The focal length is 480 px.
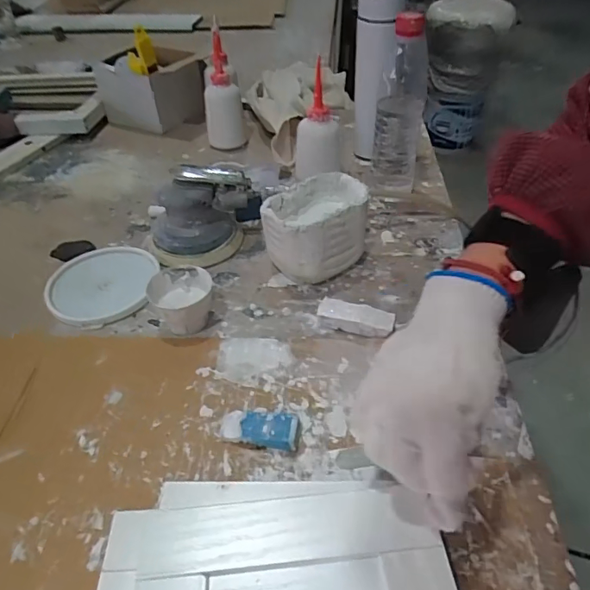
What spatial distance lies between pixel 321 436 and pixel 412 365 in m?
0.138

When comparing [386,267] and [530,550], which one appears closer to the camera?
[530,550]

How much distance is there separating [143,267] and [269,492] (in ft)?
1.105

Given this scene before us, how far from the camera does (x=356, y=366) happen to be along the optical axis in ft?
1.467

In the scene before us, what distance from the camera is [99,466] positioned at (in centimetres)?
38.3

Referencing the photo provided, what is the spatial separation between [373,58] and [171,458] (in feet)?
1.890

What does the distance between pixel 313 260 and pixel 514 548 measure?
1.005 feet

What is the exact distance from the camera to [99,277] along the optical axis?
553mm

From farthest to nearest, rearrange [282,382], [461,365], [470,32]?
[470,32] > [282,382] > [461,365]

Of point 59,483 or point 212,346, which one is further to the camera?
point 212,346

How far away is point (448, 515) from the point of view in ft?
0.909

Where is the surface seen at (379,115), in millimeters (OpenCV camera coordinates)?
(101, -215, 578)

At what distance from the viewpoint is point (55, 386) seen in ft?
1.443

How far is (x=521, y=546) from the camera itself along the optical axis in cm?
32.9

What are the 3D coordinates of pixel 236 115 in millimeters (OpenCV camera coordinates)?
(-93, -289, 777)

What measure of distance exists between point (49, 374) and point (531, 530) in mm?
420

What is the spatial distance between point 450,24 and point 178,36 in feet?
4.705

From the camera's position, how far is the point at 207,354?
1.511ft

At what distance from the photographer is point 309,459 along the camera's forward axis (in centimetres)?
38.1

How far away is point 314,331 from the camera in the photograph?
489 millimetres

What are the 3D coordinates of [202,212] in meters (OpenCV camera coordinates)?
(-0.108, -0.096, 0.563)

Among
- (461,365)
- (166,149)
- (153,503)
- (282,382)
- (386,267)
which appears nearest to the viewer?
(461,365)

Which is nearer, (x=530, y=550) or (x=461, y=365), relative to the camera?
(x=461, y=365)
